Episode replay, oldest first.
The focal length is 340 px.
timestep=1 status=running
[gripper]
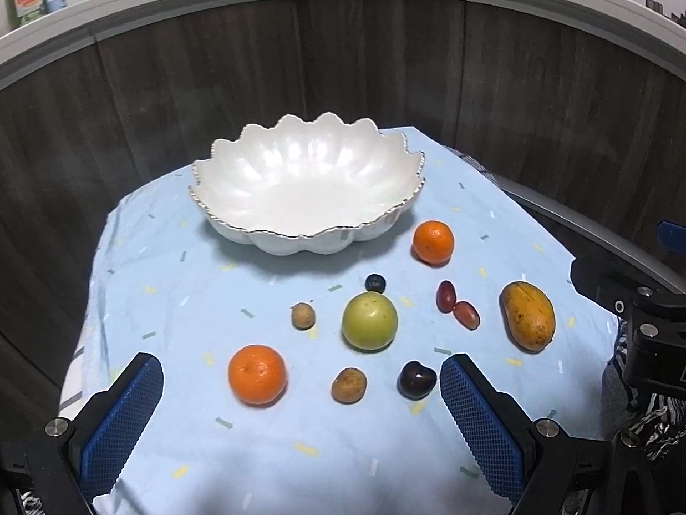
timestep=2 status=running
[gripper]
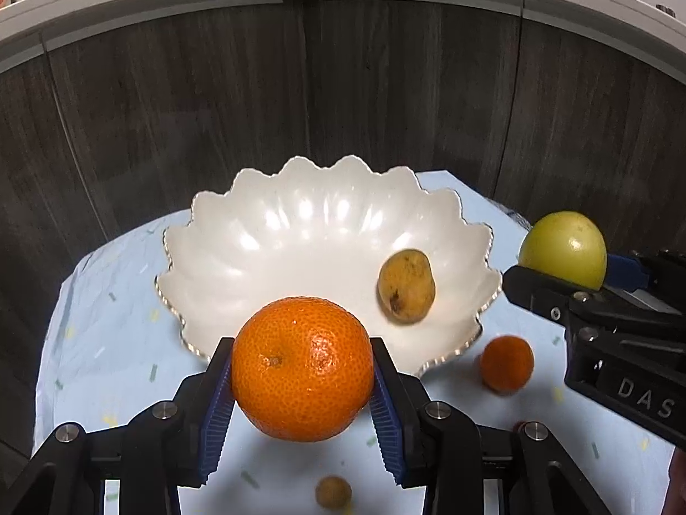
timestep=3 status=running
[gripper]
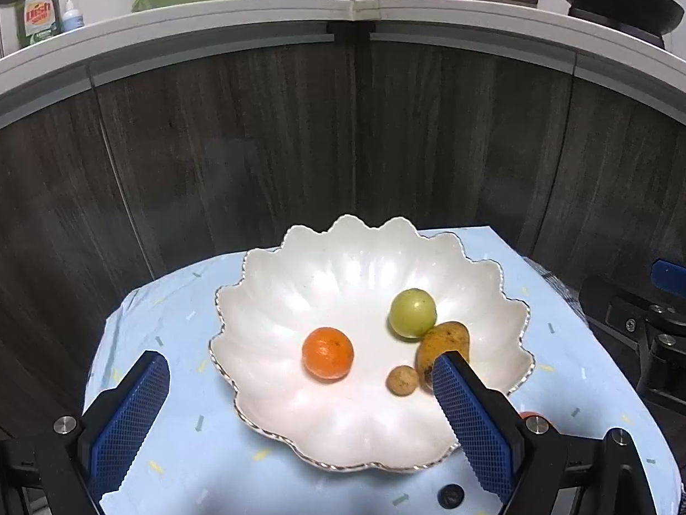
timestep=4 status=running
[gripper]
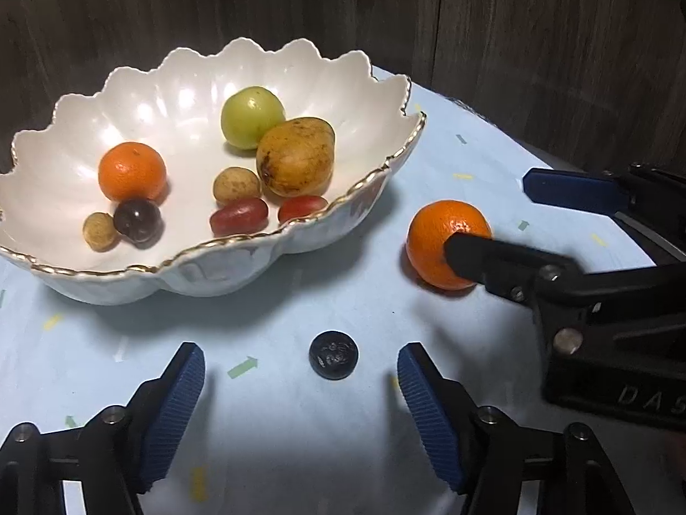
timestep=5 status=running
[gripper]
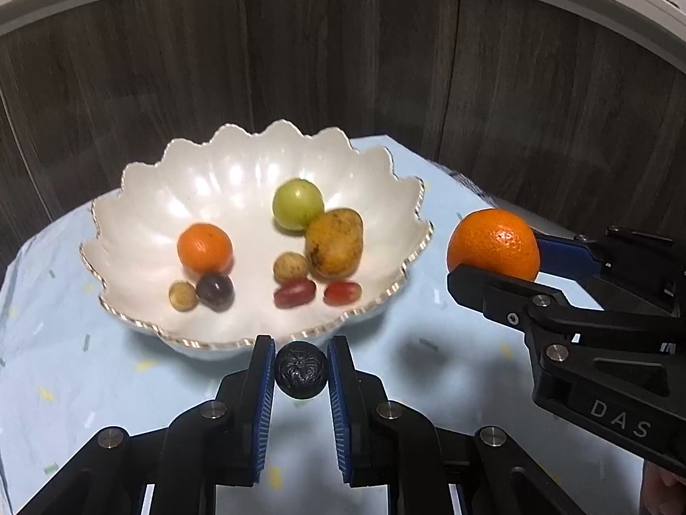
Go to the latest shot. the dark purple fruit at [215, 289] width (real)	2.9cm.
